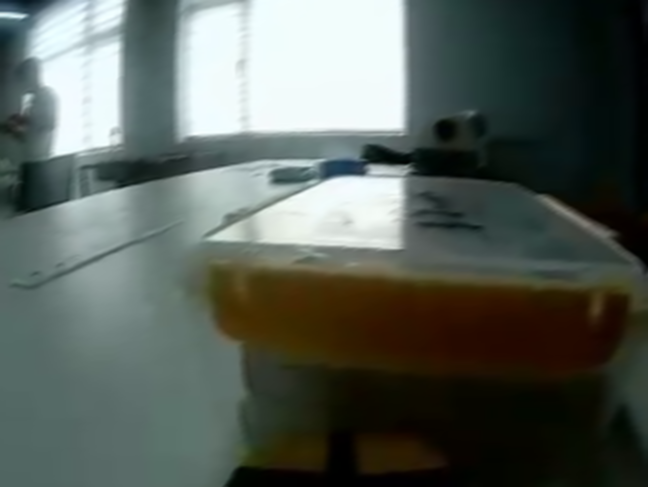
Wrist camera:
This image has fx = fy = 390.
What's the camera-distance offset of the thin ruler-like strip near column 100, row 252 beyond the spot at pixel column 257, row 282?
35.6 cm

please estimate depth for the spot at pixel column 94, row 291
32.7 cm

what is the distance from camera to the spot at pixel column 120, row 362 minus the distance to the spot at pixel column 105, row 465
8.2 cm

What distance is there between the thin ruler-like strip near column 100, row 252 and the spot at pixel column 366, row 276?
46.7 cm

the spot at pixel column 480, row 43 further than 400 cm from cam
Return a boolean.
false

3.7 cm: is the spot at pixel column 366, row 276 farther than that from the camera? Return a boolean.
true

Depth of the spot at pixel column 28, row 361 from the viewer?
20.4 cm

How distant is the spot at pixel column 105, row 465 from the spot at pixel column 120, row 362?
9.1 cm

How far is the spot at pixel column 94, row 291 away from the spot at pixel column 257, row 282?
31.4 cm

